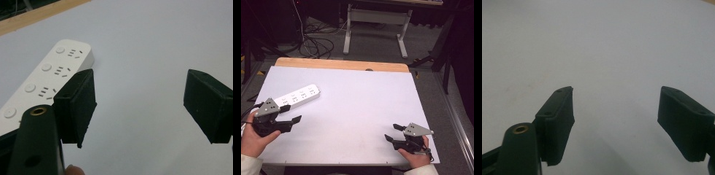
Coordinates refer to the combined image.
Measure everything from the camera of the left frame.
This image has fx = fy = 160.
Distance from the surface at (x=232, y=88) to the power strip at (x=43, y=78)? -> 311 mm
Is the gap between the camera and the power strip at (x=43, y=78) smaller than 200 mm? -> no
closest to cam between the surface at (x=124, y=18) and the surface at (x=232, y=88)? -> the surface at (x=232, y=88)
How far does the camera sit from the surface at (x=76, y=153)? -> 216 mm
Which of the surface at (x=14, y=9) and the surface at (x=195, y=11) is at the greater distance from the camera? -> the surface at (x=14, y=9)
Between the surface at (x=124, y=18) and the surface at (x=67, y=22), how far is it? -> 139 mm
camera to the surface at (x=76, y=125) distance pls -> 79 mm
